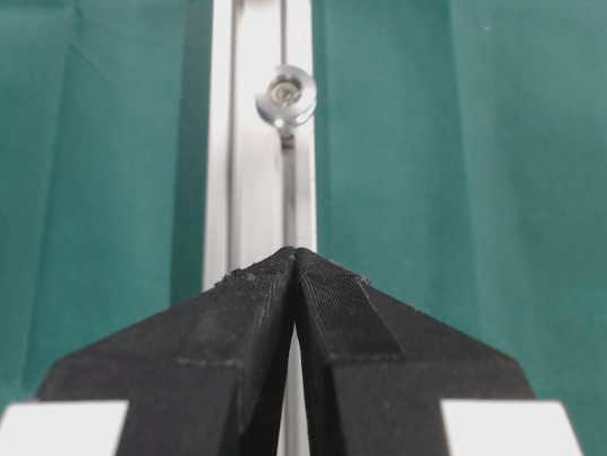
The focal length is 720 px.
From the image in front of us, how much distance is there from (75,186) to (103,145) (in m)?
0.03

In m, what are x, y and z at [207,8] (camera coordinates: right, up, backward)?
(-0.061, 0.139, -0.455)

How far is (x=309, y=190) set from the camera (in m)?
0.39

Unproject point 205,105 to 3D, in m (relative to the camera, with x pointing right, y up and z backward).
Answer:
(-0.059, 0.073, -0.426)

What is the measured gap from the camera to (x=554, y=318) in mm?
373

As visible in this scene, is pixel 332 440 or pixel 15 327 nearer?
pixel 332 440

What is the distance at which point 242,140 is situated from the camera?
405mm

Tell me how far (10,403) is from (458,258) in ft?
0.79

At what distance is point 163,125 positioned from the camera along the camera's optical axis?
420 millimetres

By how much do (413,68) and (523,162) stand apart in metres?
0.09

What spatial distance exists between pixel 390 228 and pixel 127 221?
14.5 cm

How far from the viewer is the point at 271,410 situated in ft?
0.31

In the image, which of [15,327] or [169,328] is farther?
[15,327]

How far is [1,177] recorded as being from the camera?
15.89 inches

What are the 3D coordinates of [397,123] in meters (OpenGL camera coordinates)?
(0.055, 0.061, -0.420)

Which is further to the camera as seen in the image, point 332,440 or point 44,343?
point 44,343

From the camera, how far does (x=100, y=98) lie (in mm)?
426

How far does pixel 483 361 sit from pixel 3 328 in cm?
35.2

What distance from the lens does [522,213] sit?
397 mm

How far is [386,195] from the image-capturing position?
1.312ft

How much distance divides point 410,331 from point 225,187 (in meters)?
0.33
